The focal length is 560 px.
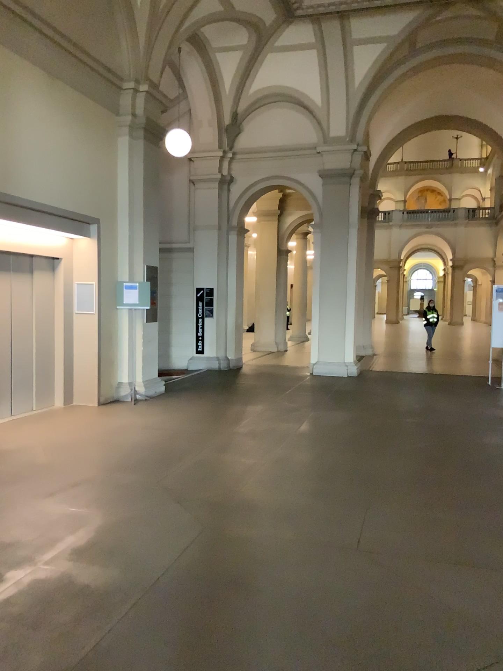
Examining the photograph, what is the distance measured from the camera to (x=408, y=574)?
10.5 ft

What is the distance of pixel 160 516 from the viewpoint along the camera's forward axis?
392 centimetres

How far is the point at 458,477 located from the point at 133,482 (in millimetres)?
2767

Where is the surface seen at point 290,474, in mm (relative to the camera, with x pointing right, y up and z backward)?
(352, -1274, -4852)

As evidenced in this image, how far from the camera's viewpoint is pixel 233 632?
2.62 meters

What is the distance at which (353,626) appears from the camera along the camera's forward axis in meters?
2.67

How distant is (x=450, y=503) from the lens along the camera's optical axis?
14.0 ft

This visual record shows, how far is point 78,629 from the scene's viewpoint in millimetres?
2604

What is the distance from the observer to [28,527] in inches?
145

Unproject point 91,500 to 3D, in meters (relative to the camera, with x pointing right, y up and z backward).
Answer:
(-1.18, -1.29, -4.15)

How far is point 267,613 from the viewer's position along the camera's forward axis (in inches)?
109

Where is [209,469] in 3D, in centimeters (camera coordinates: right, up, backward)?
(-36, -125, -493)

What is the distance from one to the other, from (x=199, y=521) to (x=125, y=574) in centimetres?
80

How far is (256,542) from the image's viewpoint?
3.54 meters
